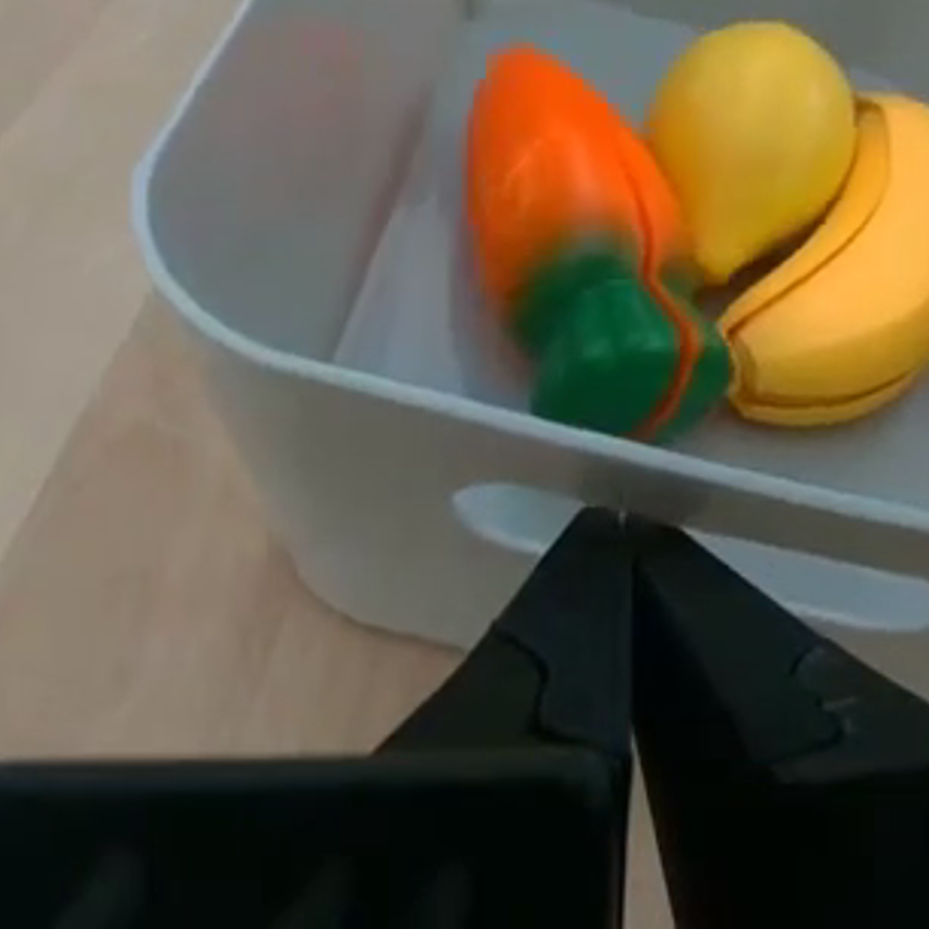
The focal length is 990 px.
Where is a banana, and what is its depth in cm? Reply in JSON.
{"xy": [848, 317], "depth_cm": 18.1}
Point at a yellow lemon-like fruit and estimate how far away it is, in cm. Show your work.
Position in the image: (754, 125)
Opposite edges: (716, 30), (794, 231)
Size in pixels = sqrt((794 - 716)^2 + (231 - 30)^2) = 216 px
Actual size: about 4.5 cm
Depth = focal length * actual size / size in pixels = 990 * 4.5 / 216 = 20.6 cm
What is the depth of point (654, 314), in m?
0.167
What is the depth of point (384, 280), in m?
0.200
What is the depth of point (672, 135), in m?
0.198
